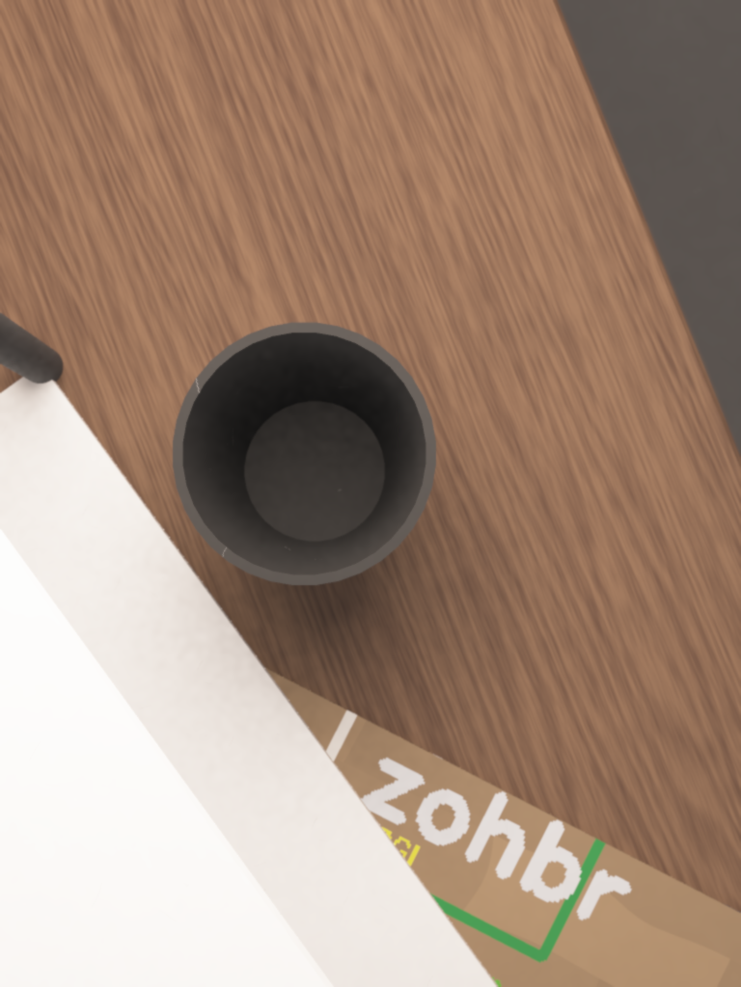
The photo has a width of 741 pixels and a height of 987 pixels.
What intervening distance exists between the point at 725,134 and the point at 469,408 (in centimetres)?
93.2

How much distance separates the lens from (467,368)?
633mm

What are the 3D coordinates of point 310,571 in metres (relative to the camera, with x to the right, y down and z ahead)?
(-0.018, 0.023, 0.543)

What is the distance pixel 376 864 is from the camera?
2.022ft

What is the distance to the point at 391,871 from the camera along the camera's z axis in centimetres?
61.6

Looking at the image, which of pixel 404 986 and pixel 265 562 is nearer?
pixel 265 562

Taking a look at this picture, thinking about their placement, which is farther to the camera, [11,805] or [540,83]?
[540,83]

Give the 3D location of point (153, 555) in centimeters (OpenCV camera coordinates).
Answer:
(-7.3, 2.1, 62.1)

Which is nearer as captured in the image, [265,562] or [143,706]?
[265,562]

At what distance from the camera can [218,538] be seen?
53.6 centimetres

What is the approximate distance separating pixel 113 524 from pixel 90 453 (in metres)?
0.026

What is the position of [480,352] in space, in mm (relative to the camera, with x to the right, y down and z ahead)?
(38, -49, 634)

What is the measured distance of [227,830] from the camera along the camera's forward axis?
617 millimetres

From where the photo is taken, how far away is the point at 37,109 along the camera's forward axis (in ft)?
2.092

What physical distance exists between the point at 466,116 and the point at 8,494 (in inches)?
8.07

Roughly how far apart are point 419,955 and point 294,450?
0.576 feet

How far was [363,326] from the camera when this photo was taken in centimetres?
63.4

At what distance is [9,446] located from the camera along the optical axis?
2.044 feet

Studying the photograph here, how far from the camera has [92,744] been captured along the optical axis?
1.049 feet

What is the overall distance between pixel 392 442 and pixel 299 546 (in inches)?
1.81

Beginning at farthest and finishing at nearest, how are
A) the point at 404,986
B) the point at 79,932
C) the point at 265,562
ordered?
1. the point at 404,986
2. the point at 265,562
3. the point at 79,932

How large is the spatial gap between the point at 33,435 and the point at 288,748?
137mm

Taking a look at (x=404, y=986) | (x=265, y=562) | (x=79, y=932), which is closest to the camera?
(x=79, y=932)
